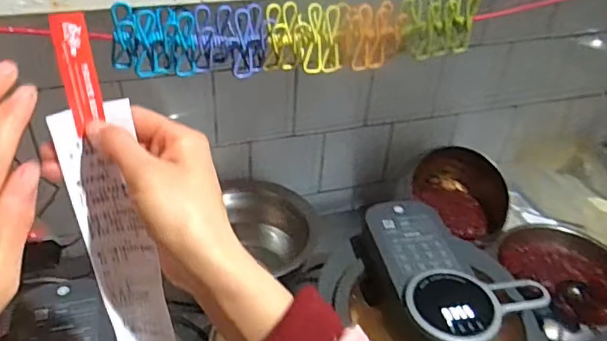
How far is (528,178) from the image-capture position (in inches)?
48.05

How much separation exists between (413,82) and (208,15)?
72.1cm

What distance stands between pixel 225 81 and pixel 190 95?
0.07 metres

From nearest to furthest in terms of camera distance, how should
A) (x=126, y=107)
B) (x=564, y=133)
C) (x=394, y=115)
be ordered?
(x=126, y=107), (x=394, y=115), (x=564, y=133)

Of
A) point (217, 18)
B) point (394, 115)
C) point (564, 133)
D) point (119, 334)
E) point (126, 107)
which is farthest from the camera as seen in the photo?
point (564, 133)

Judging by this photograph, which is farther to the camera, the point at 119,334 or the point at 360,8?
the point at 360,8

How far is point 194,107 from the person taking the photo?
0.91m

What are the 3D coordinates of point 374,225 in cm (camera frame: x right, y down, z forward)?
(10.8, 8.6, 79.3)

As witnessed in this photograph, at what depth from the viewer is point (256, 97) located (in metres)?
0.94

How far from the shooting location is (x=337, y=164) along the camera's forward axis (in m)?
1.12

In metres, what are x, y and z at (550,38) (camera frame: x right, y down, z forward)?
(0.530, -0.283, 1.134)

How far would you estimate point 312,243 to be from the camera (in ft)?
3.06

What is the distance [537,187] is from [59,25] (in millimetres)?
1149

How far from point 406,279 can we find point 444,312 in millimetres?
65

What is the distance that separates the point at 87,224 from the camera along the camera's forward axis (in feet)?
1.14

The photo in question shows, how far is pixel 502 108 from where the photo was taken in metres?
1.20

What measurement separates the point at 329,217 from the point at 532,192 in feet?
1.59

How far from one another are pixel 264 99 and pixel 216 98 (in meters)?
0.09

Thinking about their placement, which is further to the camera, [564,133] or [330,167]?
[564,133]

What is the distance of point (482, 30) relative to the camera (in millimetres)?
1070

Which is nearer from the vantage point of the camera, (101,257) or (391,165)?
(101,257)

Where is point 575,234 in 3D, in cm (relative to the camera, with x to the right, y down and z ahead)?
(53.2, 12.6, 102.6)

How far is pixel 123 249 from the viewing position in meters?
0.36
